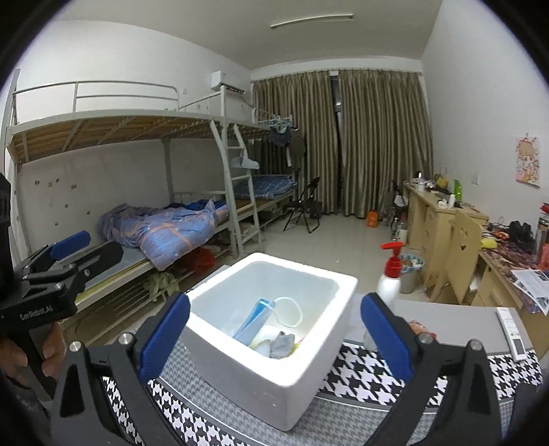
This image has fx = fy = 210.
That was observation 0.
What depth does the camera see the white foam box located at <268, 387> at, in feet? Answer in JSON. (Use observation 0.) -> {"value_ft": 0.5}
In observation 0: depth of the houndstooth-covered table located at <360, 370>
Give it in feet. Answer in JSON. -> {"value_ft": 0.9}
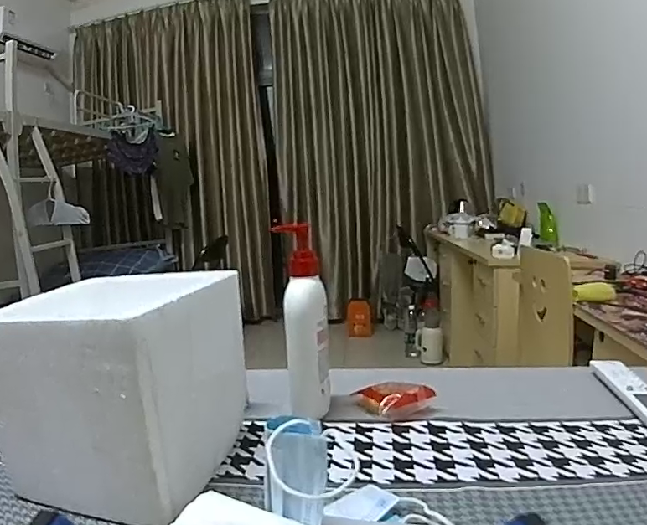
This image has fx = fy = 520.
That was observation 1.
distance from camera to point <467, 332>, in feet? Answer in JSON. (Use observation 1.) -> {"value_ft": 8.9}
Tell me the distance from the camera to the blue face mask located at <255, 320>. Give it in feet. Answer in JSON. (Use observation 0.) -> {"value_ft": 0.9}
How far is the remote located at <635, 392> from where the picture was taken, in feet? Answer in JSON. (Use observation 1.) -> {"value_ft": 1.7}
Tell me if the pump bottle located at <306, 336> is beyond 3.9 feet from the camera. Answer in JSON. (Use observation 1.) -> {"value": false}
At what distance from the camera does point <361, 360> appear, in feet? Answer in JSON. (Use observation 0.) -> {"value_ft": 1.0}
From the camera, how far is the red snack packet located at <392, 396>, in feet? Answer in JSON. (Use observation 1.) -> {"value_ft": 1.7}
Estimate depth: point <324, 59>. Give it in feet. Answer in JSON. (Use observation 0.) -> {"value_ft": 9.2}
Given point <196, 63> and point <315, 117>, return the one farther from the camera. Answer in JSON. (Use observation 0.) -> {"value": "point <315, 117>"}
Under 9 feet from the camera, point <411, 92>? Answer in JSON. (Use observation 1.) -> {"value": false}
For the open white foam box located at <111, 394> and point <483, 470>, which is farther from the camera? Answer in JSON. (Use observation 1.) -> {"value": "point <483, 470>"}
